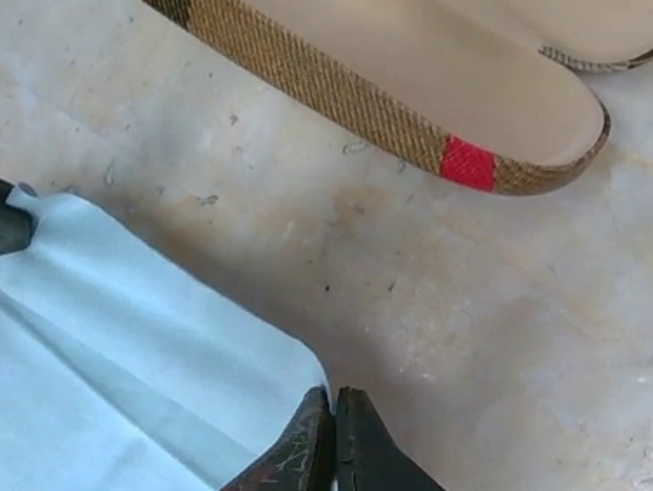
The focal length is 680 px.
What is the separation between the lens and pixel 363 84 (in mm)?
120

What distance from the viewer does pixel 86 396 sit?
0.191 meters

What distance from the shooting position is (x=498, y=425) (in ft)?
0.522

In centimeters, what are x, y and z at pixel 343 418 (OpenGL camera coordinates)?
(0.3, -3.1, -12.1)

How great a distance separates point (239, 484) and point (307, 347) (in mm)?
79

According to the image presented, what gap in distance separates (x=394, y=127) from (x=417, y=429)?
0.262 ft

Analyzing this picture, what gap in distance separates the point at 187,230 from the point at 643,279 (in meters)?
0.117

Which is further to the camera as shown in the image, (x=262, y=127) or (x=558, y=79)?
(x=262, y=127)

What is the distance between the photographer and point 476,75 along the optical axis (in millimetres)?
170

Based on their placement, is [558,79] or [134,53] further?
[134,53]

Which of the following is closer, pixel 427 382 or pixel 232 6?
pixel 232 6

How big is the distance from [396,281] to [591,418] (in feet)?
0.186

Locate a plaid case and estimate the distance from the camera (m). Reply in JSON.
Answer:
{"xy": [324, 79], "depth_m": 0.124}

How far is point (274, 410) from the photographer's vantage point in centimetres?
17.1

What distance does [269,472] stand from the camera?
0.094m

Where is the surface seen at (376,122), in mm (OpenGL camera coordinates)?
(9, 21, -121)

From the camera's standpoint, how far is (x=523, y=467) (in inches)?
6.15

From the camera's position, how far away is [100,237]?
0.585 ft
